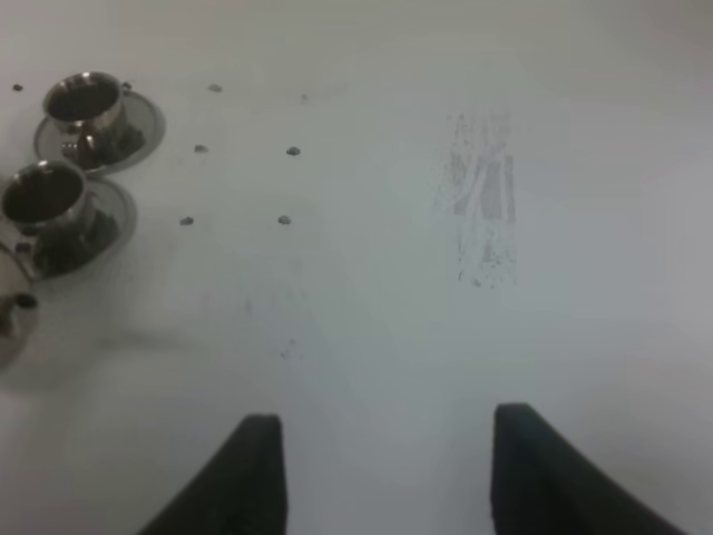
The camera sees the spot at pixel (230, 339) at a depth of 410 mm.
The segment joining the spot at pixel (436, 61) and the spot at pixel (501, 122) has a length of 90 mm.
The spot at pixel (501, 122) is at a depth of 517 mm.
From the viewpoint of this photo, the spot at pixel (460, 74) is 555 mm away.
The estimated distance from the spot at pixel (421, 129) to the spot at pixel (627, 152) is 150 mm.
